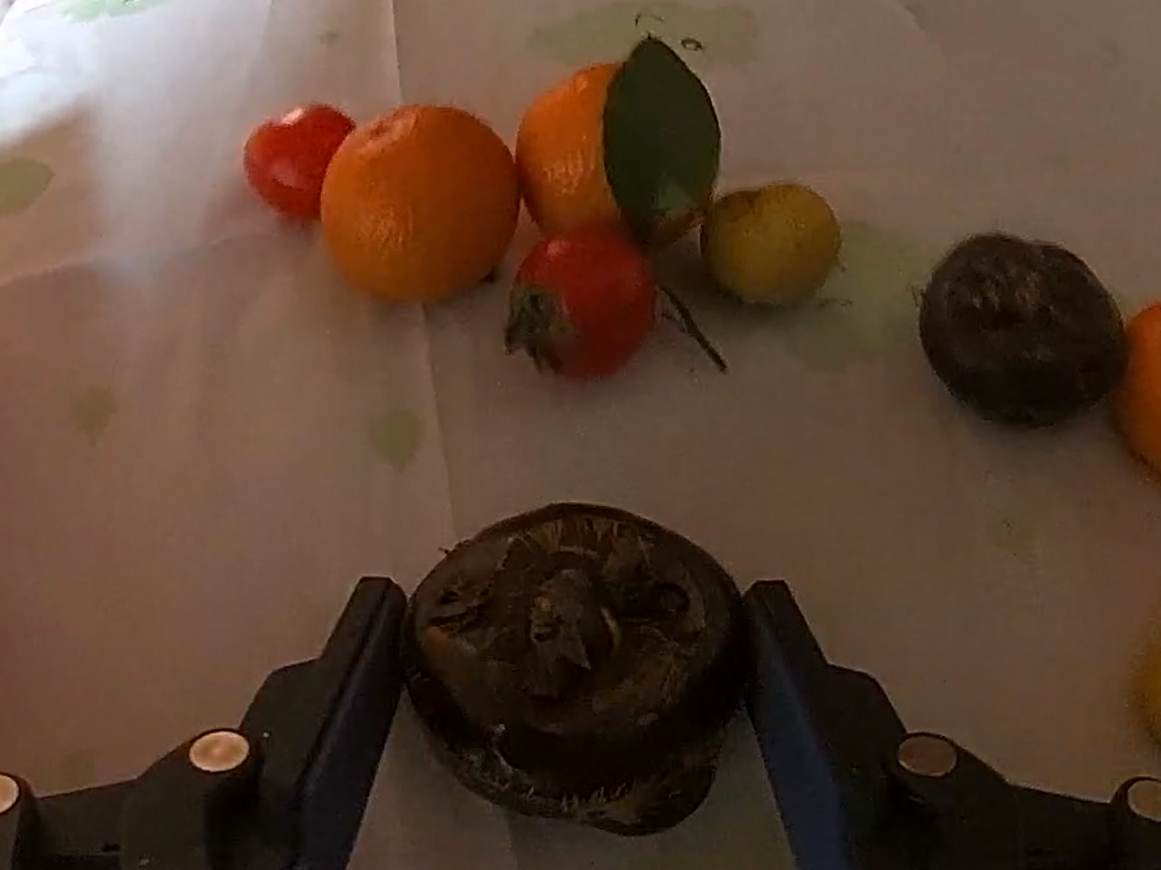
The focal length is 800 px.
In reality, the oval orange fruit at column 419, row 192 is 1.5 inches wide.
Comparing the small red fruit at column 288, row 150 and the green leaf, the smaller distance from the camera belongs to the green leaf.
